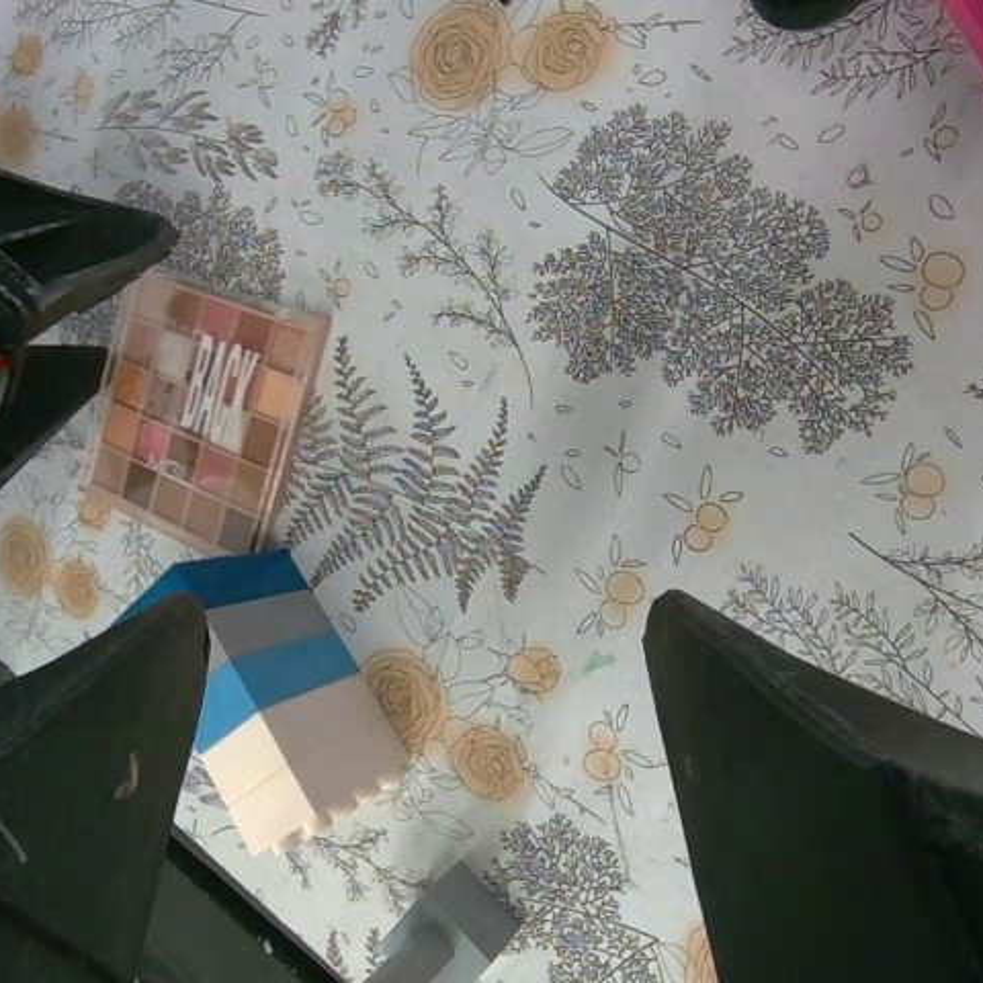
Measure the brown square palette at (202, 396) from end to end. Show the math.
True size ≈ 10.4 cm
Edge pixels: (164, 531), (230, 300)
Size in pixels = √((230 - 164)² + (531 - 300)²) = 240 px
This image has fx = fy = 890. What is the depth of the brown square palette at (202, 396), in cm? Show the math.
Distance from the camera = focal length × true size / size in pixels = 890 × 10.4 / 240 = 38.6 cm
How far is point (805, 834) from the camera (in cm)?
8.6
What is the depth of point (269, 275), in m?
0.358
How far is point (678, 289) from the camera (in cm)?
28.5
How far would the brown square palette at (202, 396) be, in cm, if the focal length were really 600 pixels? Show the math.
Distance from the camera = focal length × true size / size in pixels = 600 × 10.4 / 240 = 26.0 cm
